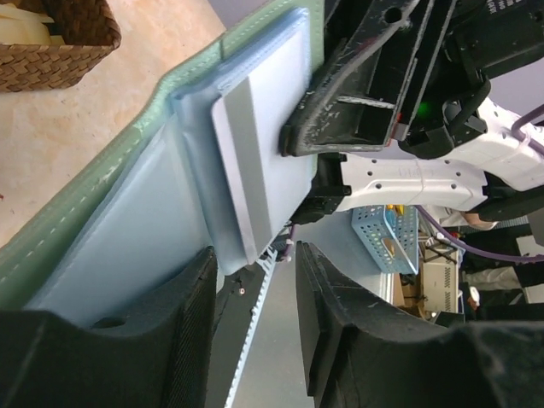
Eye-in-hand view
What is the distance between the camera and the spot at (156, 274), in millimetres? Depth: 114 mm.
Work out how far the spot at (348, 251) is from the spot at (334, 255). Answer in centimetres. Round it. Roughly 7 cm in a straight line.
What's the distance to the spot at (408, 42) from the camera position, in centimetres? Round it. The spot at (408, 42) sits about 18 cm away.
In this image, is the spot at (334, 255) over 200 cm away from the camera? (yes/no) No.
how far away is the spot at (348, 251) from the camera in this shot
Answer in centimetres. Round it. I'd say 81 cm.
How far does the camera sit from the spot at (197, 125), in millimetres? The spot at (197, 125) sits about 109 mm away.
